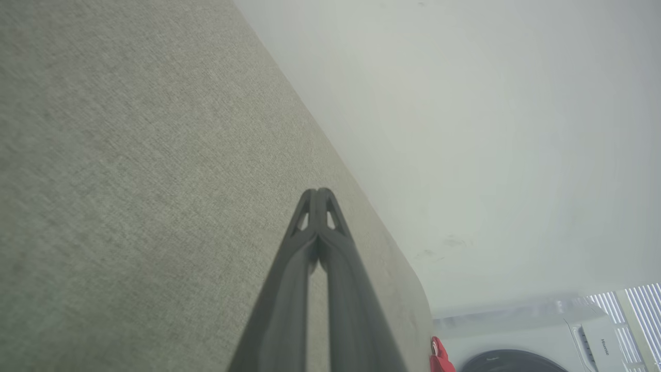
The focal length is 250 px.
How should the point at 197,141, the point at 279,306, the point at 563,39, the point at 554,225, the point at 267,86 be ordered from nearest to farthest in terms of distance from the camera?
the point at 279,306 < the point at 197,141 < the point at 267,86 < the point at 563,39 < the point at 554,225

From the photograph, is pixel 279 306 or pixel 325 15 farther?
pixel 325 15

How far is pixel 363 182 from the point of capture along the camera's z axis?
2.477 feet

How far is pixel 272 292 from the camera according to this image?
6.1 cm

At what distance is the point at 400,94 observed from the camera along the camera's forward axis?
1.941 feet

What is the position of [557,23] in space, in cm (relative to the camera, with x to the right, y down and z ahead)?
(44.2, -30.0, 46.2)

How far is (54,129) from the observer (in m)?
0.118

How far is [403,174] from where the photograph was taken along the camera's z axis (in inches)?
28.42

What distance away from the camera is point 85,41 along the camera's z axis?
143 mm

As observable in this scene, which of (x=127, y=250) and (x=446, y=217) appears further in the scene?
(x=446, y=217)

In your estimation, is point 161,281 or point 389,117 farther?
point 389,117

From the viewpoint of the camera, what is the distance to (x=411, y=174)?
2.357 ft

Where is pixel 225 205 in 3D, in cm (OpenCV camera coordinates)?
(-7.9, 2.1, 19.0)

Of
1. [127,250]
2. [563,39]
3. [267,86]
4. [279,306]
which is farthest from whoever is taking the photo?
[563,39]

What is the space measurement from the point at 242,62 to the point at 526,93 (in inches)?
23.81

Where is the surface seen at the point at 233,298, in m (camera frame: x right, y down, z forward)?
(-0.067, 0.083, 0.172)

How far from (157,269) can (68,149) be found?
0.251 ft

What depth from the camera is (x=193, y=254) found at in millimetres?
158

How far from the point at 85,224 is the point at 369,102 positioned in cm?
57.9

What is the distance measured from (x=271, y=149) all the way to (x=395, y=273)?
0.330 metres

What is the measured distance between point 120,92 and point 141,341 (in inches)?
5.66

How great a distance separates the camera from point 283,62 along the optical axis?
0.586 m

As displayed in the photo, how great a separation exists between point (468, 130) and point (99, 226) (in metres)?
0.693
